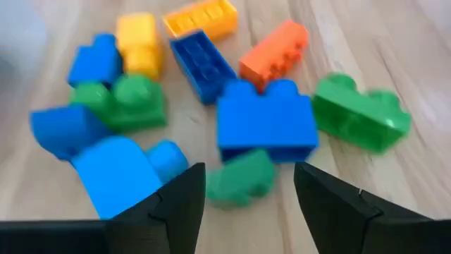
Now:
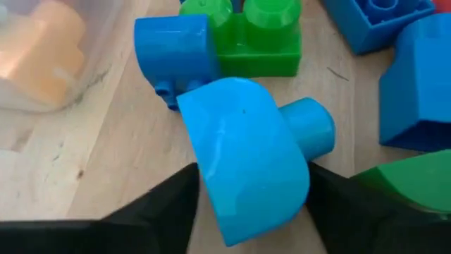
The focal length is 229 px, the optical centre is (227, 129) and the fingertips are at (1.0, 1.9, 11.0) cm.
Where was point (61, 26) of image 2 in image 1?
out of view
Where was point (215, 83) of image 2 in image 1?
[97, 145]
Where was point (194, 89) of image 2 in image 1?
[83, 152]
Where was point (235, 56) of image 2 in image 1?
[118, 120]
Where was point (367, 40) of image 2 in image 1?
[203, 98]
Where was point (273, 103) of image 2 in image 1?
[139, 150]
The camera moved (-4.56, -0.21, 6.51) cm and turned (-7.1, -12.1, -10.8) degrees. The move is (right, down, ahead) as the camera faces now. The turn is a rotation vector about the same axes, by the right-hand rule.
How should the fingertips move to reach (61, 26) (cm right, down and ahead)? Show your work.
Same point in image 1: out of view, so can't triangulate
Depth by eye ≈ 12.9 cm
Right of the camera ≈ -9.5 cm
Down from the camera ≈ -5.9 cm
From the fingertips = (right, down, depth) - fingertips = (-9.5, -5.9, 12.9) - (1.0, 1.9, 11.0) = (-10.5, -7.8, 1.9) cm
If I closed now, would that point be between the fingertips? no
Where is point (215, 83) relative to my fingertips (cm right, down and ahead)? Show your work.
Same point in image 1: (97, 145)
Lens distortion: small
With the camera's turn undone = (97, 145) rotated by (7.1, 12.1, 10.8) degrees = (156, 98)
Parallax in x = 156 - 215 = -59 px
Pixels from centre = 156 - 227 = -71 px
Depth = (focal length × move right - pixels from centre × move ahead) / parallax = (229 × (-4.56) - (-71) × 6.51) / (-59) = (-1044.24 - (-462.21)) / (-59) = -582.03 / (-59) = 9.9 cm
Right of the camera = (x - centre x) × depth / focal length = (215 - 227) × 9.9 / 229 = -0.5 cm
Down from the camera = (y - centre y) × depth / focal length = (83 - 129) × 9.9 / 229 = -2.0 cm
From the fingertips = (right, down, depth) - fingertips = (-0.5, -2.0, 9.9) - (1.0, 1.9, 11.0) = (-1.5, -3.9, -1.1) cm
If I closed now, would that point be between the fingertips? no
